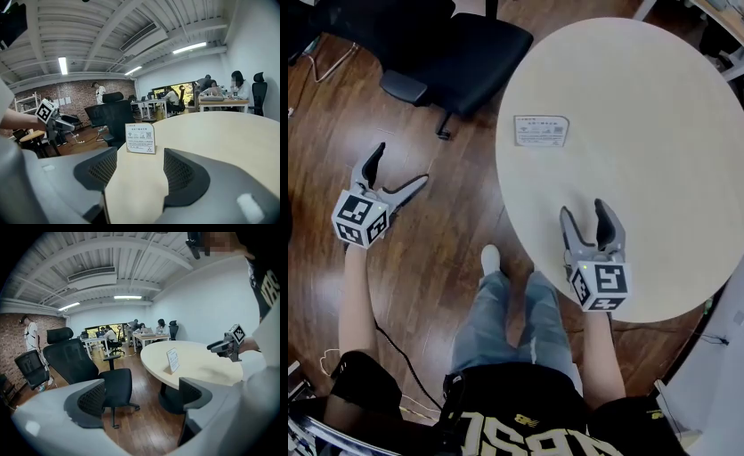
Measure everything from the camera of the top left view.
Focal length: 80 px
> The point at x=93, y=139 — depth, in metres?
Its depth is about 2.00 meters.
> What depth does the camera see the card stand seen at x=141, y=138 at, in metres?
The card stand seen at x=141, y=138 sits about 0.29 meters away.
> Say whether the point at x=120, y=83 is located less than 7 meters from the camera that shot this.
yes
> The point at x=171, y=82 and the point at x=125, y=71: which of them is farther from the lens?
The point at x=125, y=71 is further.
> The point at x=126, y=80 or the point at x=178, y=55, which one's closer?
The point at x=178, y=55 is closer.
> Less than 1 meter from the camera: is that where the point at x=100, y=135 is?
no
